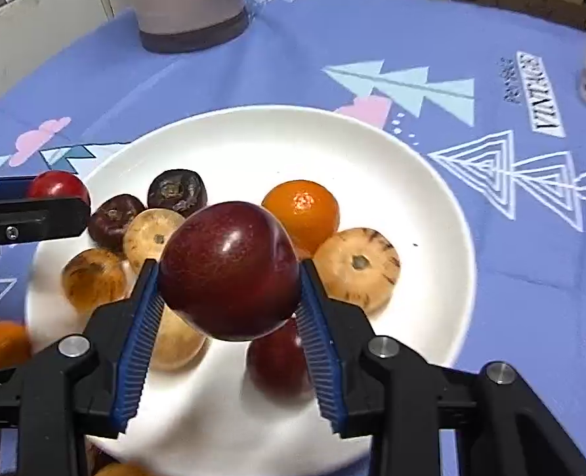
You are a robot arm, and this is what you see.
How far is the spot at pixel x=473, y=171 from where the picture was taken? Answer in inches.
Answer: 11.6 inches.
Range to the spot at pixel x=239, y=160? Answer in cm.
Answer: 29.8 centimeters.
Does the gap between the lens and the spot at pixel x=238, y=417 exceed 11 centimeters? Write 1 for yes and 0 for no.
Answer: 1
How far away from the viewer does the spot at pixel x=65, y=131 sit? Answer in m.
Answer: 0.365 meters.
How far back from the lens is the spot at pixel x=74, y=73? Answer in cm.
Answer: 45.1 centimeters.
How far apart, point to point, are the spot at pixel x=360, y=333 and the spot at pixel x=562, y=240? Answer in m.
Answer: 0.237 meters.
